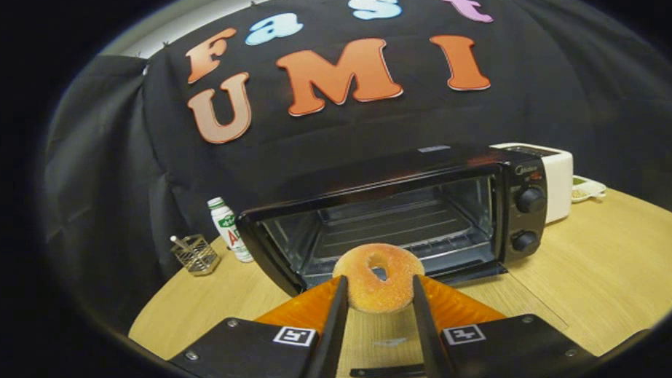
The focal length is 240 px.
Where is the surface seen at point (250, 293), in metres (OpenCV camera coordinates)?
(-0.177, 0.229, 0.402)

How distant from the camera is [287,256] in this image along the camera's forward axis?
0.302 m

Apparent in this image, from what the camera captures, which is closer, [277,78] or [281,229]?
[281,229]

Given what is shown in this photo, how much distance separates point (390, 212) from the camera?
479 millimetres

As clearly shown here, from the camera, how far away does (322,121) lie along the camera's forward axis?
735 millimetres

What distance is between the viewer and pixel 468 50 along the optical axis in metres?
0.557

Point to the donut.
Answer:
(378,277)

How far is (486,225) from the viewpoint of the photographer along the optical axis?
260mm

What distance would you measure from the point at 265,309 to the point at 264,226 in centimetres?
19.8

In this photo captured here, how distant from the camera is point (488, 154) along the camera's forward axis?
0.861ft

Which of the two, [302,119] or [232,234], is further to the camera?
[302,119]

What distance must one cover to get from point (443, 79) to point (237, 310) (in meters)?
0.864

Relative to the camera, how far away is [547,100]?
1.750ft

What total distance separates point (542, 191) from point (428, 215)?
8.89 inches

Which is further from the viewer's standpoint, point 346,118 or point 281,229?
point 346,118

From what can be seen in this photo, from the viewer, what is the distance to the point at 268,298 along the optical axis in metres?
0.375

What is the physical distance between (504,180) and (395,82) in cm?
57.2

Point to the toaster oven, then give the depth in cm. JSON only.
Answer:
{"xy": [404, 213], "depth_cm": 45.3}

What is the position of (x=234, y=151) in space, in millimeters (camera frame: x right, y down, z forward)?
(-388, -162, 827)
